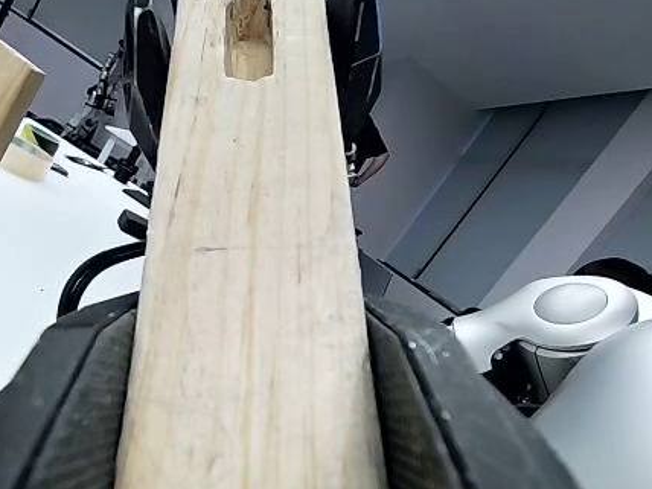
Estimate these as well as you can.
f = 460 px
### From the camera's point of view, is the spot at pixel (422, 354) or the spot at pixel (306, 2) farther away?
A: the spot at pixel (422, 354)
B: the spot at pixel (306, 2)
B

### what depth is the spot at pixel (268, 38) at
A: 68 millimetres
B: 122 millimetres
B

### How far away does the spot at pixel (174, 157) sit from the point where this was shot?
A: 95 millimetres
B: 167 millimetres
A

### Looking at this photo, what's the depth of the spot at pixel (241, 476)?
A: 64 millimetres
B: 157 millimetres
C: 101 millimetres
A

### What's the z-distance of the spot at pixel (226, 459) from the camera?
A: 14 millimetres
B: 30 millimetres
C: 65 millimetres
C

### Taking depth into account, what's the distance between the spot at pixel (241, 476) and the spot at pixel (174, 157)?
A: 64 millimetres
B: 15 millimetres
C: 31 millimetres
A

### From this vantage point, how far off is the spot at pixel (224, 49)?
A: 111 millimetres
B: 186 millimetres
A

